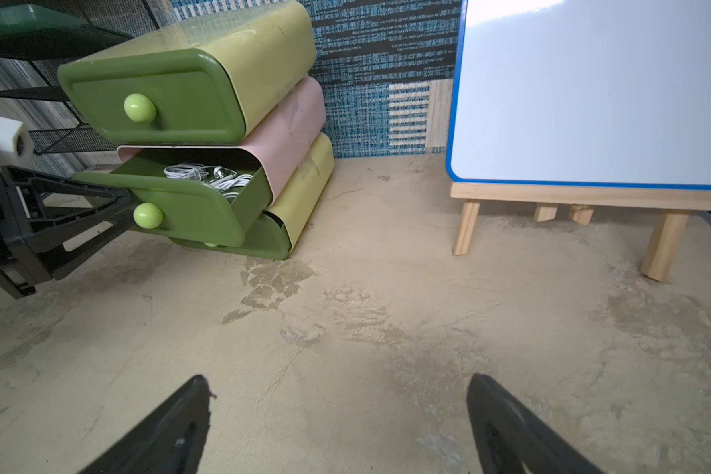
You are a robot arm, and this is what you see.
Using clock directions with 12 straight ahead, is the top drawer at pixel 190,84 nearer 3 o'clock or 9 o'clock for someone behind the camera facing the same way?
A. 9 o'clock B. 3 o'clock
A
From which side should air be blown at the round pale green knob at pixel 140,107 to move it away from the photo's middle, left or right?
A. left B. right
B
In an image editor, if I drag the round pale green knob horizontally until it overlaps the gripper, which direction, right or left, do I drag?
A. right B. left
A
